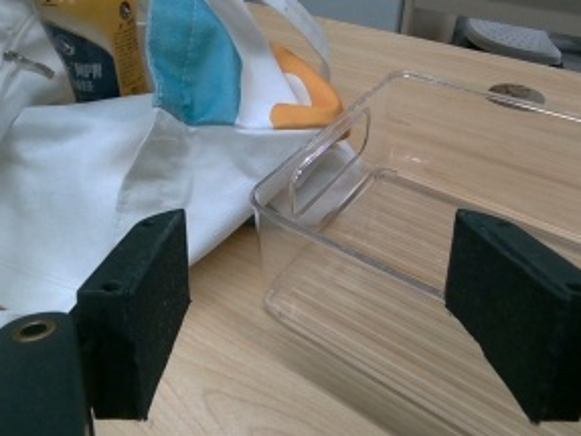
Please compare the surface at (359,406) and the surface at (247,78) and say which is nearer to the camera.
the surface at (359,406)
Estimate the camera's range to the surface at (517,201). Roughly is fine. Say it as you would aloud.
thirty centimetres
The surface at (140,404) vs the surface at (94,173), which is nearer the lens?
the surface at (140,404)
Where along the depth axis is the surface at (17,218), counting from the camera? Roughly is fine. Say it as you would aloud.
twenty-eight centimetres
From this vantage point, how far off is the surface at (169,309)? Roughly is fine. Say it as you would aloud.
nine centimetres
